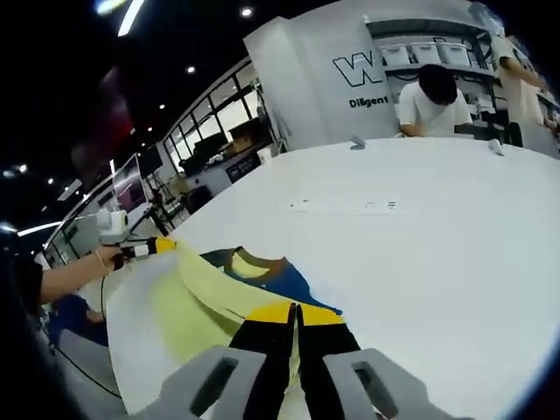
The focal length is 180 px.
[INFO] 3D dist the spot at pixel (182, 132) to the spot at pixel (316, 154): 5.74m
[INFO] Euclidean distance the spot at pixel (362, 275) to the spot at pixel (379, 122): 2.45m
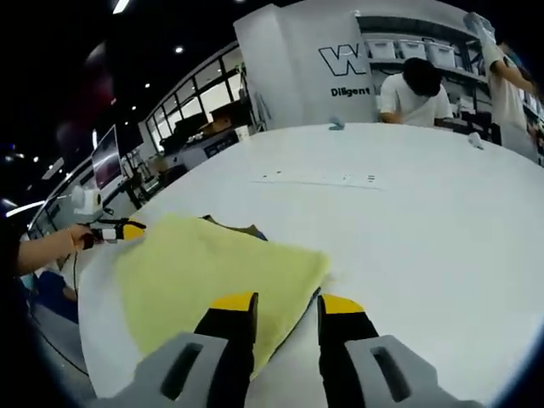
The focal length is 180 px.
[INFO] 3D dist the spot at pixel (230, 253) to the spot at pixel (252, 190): 0.18m
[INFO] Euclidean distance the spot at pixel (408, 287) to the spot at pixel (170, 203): 0.56m
